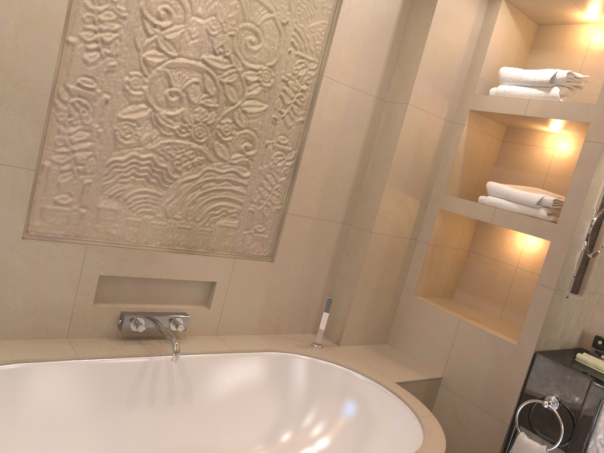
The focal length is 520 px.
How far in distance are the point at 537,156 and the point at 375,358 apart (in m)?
1.36

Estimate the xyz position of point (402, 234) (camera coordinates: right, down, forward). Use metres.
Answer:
(0.52, 0.04, 2.72)

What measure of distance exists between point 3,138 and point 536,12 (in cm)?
250

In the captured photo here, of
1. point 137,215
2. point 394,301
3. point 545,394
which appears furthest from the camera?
point 394,301

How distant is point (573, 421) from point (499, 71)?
165cm

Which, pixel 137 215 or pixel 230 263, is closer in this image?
pixel 137 215

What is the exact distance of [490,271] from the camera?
2.88m

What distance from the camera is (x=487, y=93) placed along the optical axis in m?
2.72

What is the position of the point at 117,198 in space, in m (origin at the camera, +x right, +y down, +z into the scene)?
(-0.68, -0.10, 1.94)

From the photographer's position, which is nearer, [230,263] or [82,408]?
[82,408]

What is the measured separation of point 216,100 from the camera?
2.08 m

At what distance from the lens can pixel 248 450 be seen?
2213mm

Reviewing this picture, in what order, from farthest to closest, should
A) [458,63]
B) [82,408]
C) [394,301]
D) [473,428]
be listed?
[394,301] > [458,63] > [473,428] > [82,408]

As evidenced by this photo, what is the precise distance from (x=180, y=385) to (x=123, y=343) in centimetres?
27

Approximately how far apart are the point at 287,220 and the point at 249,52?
76cm

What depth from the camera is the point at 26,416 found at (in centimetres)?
170

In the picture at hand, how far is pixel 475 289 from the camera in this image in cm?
293

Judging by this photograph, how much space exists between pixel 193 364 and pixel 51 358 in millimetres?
546

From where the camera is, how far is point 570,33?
2696 millimetres

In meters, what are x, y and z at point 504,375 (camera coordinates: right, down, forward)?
(0.91, 0.67, 2.36)

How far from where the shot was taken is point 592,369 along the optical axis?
2.22m

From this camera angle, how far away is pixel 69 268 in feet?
6.15

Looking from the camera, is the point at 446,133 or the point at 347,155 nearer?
the point at 347,155
